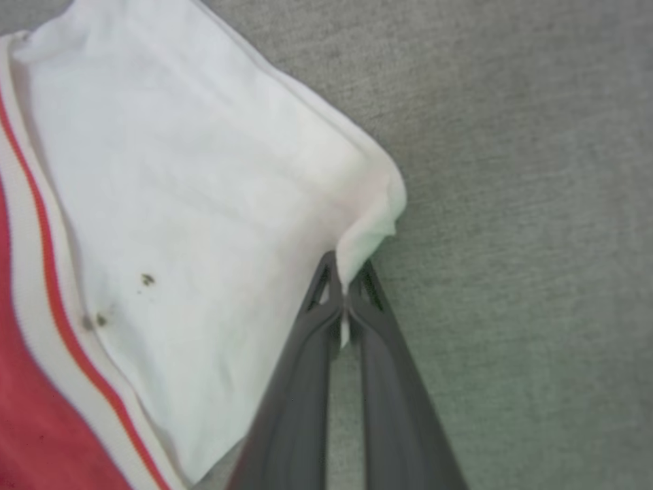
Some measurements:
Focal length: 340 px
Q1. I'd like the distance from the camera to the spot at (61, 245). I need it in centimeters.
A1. approximately 11.0 cm

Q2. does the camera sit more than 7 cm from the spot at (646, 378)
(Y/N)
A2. Y

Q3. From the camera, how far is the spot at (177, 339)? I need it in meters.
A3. approximately 0.109 m

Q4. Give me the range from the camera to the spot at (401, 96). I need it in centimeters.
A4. approximately 9.6 cm

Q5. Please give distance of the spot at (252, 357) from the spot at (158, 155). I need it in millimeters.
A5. approximately 69 mm

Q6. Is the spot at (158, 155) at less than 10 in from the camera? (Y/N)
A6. Y

